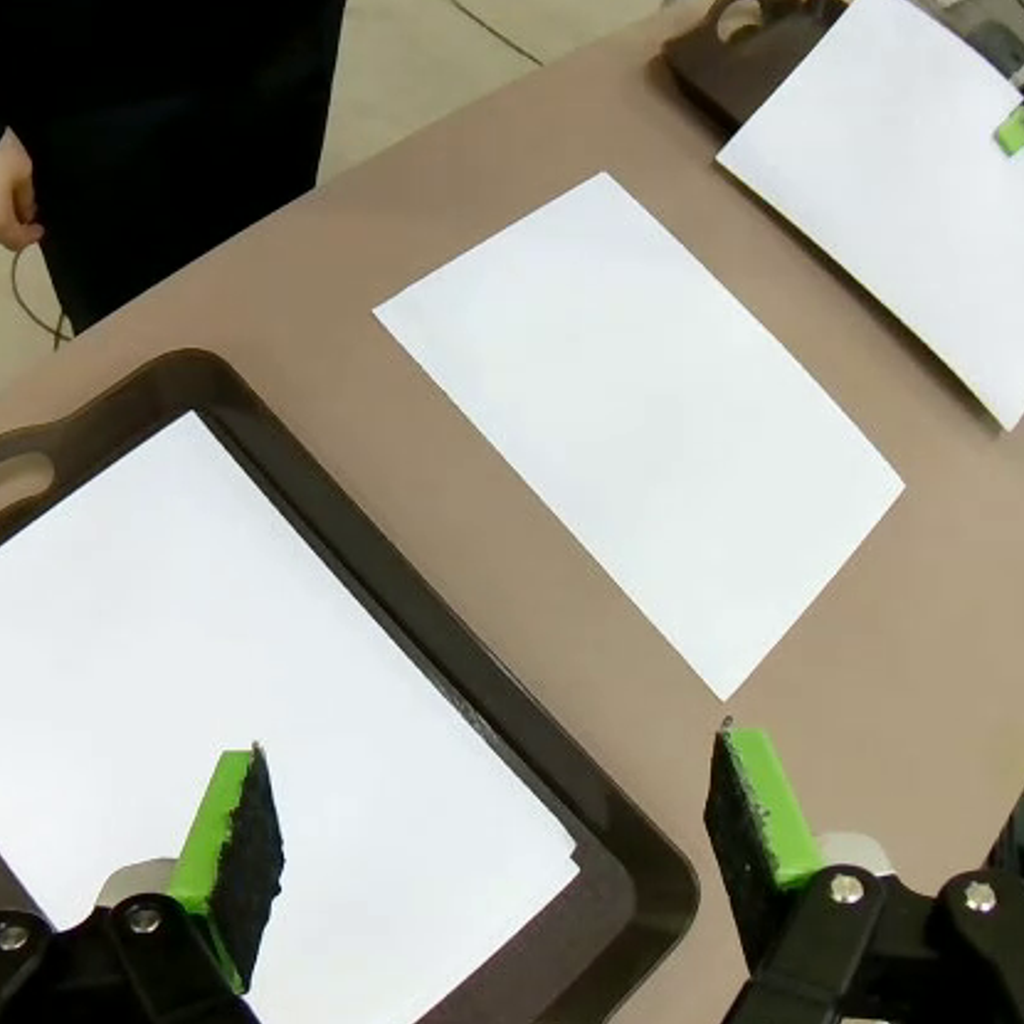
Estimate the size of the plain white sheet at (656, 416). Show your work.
Physical size ≈ 29.5 cm
Edges: (495, 237), (815, 593)
Size in pixels = √((815 − 495)² + (593 − 237)²) = 479 px
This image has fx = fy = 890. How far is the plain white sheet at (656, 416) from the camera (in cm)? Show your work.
Distance from the camera = focal length × physical size ÷ size in pixels = 890 × 29.5 ÷ 479 = 54.8 cm
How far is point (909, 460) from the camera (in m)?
0.555
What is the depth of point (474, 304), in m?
0.518
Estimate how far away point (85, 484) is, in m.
0.428
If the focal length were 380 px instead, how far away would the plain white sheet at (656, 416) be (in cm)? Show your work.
Distance from the camera = focal length × physical size ÷ size in pixels = 380 × 29.5 ÷ 479 = 23.4 cm
